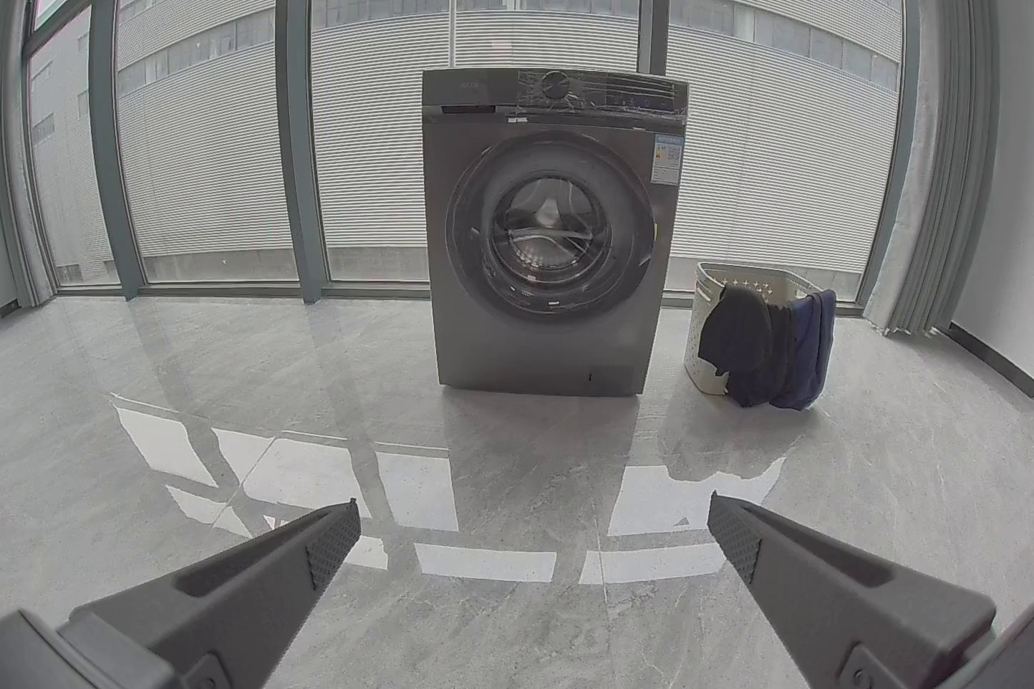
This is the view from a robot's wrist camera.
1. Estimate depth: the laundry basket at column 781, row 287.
Looks like 1104 millimeters.
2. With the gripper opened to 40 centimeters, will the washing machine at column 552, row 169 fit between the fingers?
No
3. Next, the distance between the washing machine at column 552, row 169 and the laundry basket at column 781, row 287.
Close to 894 millimeters.
